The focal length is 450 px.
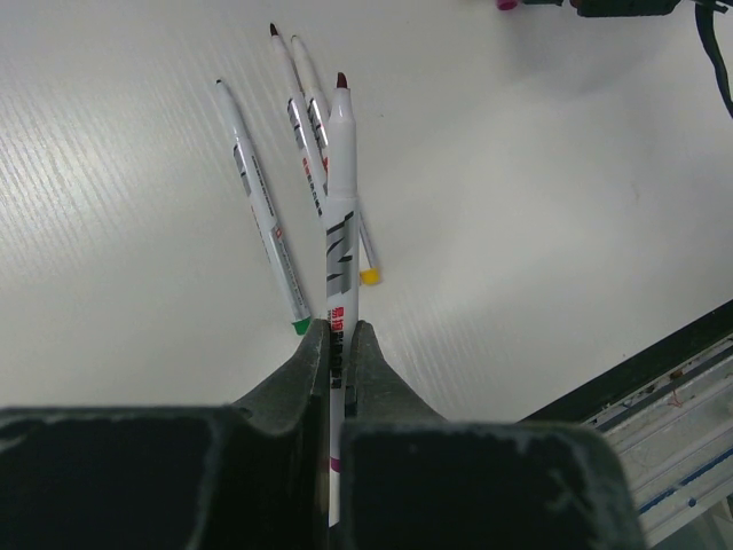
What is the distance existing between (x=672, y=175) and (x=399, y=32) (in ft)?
0.648

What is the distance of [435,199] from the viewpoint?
247 millimetres

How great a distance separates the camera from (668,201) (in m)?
0.286

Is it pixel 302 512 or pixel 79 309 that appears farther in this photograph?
pixel 79 309

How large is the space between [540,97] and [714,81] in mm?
131

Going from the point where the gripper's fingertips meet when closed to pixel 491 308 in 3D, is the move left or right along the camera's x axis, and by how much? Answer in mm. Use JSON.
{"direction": "right", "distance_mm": 72}

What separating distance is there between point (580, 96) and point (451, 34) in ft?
0.287

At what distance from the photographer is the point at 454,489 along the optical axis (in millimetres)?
31

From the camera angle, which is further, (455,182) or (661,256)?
(661,256)

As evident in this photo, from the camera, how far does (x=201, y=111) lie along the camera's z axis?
21.5 cm

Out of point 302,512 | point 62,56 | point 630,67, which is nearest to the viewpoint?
point 302,512

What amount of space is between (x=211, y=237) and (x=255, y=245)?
0.022m

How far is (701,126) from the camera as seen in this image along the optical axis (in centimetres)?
28.9

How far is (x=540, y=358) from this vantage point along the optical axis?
0.882ft

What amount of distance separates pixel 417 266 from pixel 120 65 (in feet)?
0.571

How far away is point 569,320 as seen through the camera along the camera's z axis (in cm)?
27.2

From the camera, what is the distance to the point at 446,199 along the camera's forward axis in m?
0.249

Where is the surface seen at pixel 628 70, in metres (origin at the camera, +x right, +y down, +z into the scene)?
(0.162, -0.128, 0.273)

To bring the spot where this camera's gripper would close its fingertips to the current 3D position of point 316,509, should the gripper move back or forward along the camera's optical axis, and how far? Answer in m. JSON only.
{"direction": "back", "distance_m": 0.074}

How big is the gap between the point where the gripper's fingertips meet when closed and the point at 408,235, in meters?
0.106

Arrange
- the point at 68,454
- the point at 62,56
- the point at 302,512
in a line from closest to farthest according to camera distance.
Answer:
the point at 68,454 < the point at 302,512 < the point at 62,56

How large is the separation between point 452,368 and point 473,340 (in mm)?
20

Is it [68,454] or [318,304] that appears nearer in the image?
[68,454]

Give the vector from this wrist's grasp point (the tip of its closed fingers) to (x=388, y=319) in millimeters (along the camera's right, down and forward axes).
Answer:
(11, 3, 95)

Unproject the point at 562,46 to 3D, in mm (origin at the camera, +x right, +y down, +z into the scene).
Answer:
(116, -136, 261)

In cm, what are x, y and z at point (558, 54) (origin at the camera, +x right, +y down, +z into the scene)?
(11.3, -13.1, 26.1)

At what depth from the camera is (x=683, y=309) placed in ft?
0.963
